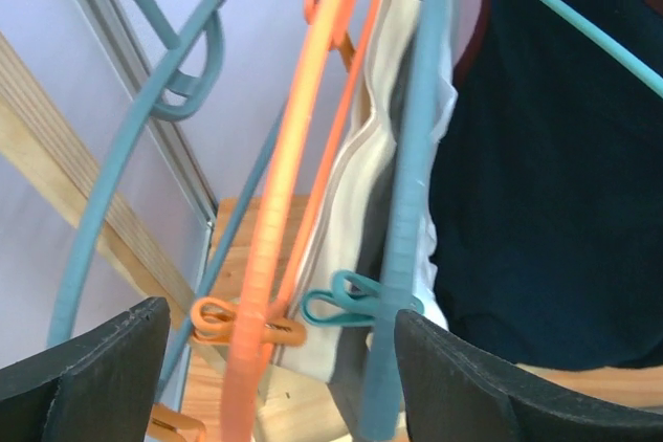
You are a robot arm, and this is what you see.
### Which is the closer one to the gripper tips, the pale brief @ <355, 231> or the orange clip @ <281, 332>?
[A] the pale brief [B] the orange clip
B

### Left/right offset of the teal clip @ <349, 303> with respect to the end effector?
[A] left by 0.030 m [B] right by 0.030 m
B

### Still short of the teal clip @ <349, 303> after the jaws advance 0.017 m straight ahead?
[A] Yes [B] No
A

